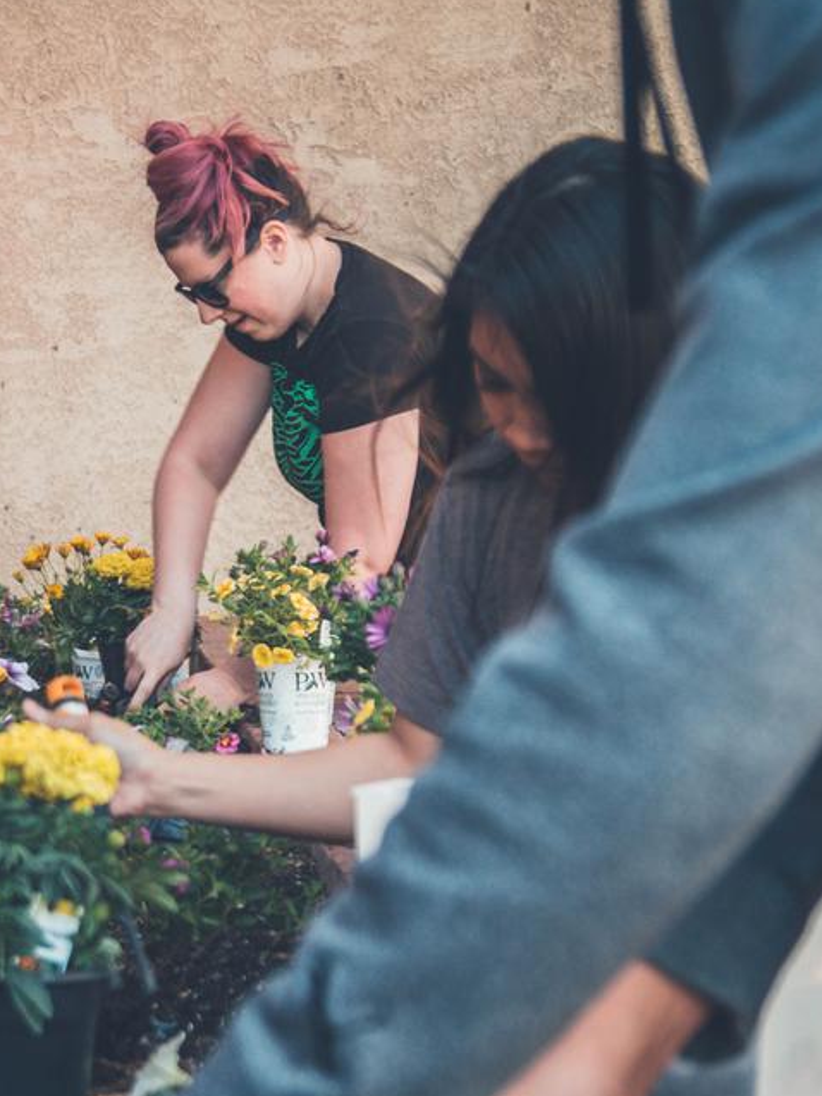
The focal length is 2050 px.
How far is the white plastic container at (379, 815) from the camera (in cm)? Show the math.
Opposite edges: (368, 782), (368, 859)
Real span ≈ 7.5 cm
Apparent span = 859 - 782 = 77 px
Depth = focal length × real span / apparent span = 2050 × 7.5 / 77 = 199.7 cm
